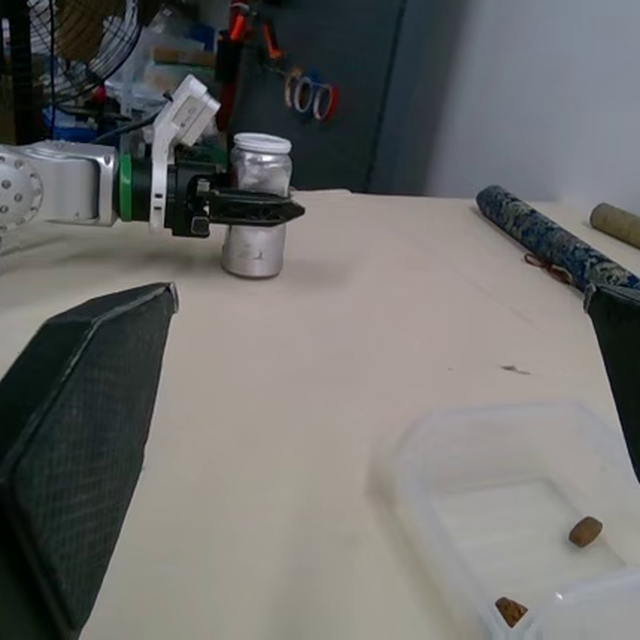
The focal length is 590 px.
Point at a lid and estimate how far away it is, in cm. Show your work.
Position in the image: (249, 140)
Endpoints: (234, 139), (292, 147)
Span in the image = sqrt((292 - 234)**2 + (147 - 139)**2) = 59 px
True span ~ 4.5 cm
Distance from the camera = focal length * true span / span in the image = 590 * 4.5 / 59 = 45.0 cm
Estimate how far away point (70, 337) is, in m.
0.070
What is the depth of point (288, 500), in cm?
28.9
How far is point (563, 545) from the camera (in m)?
0.288
